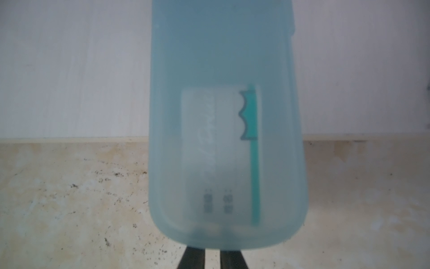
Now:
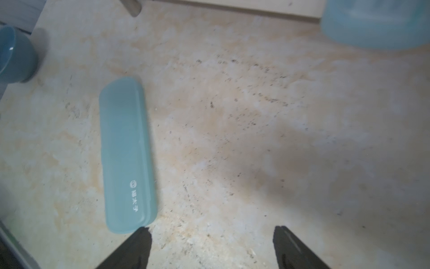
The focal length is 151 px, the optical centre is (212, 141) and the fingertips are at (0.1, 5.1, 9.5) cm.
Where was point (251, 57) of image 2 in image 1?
[136, 165]
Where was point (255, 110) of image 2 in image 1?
[160, 234]
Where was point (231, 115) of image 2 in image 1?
[135, 249]
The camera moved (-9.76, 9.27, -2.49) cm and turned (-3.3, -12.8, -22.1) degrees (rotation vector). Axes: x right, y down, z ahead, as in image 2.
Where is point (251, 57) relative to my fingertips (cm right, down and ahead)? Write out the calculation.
Same point in image 1: (136, 165)
Lens distortion: small
With the camera's turn undone = (136, 165) rotated by (3.3, 12.8, 22.1) degrees = (173, 133)
Shift in x = 173 - 251 = -78 px
Pixels from centre = 173 - 212 = -39 px
Depth = (focal length · move right - pixels from centre · move ahead) / shift = (151 · (-9.76) - (-39) · (-2.49)) / (-78) = (-1473.76 - 97.11) / (-78) = -1570.87 / (-78) = 20.1 cm
Right of the camera ≈ 5.2 cm
Down from the camera ≈ -10.4 cm
From the fingertips = (right, down, depth) - fingertips = (5.2, -10.4, 20.1) - (0.1, 5.1, 9.5) = (5.1, -15.5, 10.6) cm
If I closed now, would that point be between the fingertips? no
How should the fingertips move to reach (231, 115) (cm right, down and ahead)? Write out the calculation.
Same point in image 1: (135, 249)
Lens distortion: small, but non-square pixels can throw off triangulation
Estimated depth ≈ 19.7 cm
Right of the camera ≈ 2.5 cm
Down from the camera ≈ -3.1 cm
From the fingertips = (right, down, depth) - fingertips = (2.5, -3.1, 19.7) - (0.1, 5.1, 9.5) = (2.4, -8.2, 10.2) cm
If I closed now, would that point be between the fingertips? no
